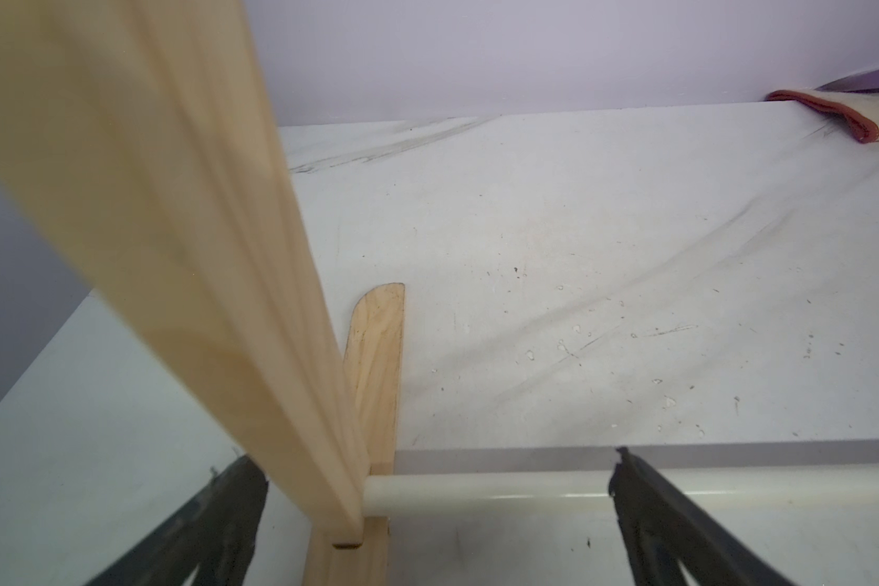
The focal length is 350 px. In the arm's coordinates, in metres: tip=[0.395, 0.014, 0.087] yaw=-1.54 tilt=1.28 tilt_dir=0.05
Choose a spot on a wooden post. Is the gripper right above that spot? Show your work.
Wooden post: pixel (110, 107)
Going straight down, the gripper lands at: (453, 540)
Error right in the image ≈ -0.024 m
Error up in the image ≈ -0.002 m
Image right, in the arm's axes = (cos(yaw), sin(yaw)) = (cos(-1.54), sin(-1.54)) = (0.031, -1.000)
Image up, in the arm's axes = (-sin(yaw), cos(yaw)) = (1.000, 0.031)
Move = error right × image right + error up × image up = -0.024 × (0.031, -1.000) + (-0.002) × (1.000, 0.031) = (-0.003, 0.024) m
Target = tip + move = (0.395, 0.014) + (-0.003, 0.024) = (0.392, 0.038) m
Distance to move = √((-0.003)² + 0.024²) = 0.024 m
Lined up (within 0.02 m)? 0.024 ≥ 0.02, so no
